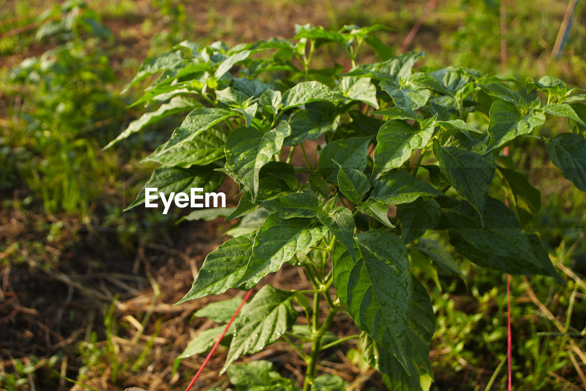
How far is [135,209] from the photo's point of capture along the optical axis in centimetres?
275

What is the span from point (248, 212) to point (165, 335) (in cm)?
136

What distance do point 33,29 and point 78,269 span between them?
8.64 ft

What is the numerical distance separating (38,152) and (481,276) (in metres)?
2.31

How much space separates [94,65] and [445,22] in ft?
10.6

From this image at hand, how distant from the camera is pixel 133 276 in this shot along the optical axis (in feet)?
8.09

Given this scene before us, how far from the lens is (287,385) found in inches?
54.1

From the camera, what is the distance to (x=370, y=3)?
5435mm

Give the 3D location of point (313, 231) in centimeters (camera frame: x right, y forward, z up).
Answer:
(3, 96, -6)

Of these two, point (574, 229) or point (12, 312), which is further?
point (574, 229)

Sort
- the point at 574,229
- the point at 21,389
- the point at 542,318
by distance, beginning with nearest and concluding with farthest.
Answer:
the point at 21,389
the point at 542,318
the point at 574,229

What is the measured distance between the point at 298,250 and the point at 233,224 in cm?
103

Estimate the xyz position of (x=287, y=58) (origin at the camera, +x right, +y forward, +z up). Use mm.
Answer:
(-14, 1351, 330)

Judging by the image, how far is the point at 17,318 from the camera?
213cm

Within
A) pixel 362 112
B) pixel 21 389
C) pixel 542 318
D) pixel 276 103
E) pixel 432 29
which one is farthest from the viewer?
pixel 432 29

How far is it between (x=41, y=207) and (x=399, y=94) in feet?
6.95

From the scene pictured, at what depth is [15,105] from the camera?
11.0ft

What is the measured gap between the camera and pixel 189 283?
2433mm

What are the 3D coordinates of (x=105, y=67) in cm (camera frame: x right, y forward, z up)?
(-109, 316, 74)

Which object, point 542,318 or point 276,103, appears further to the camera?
point 542,318

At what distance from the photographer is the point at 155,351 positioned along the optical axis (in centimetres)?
212

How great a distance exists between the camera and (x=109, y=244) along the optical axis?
2569 mm
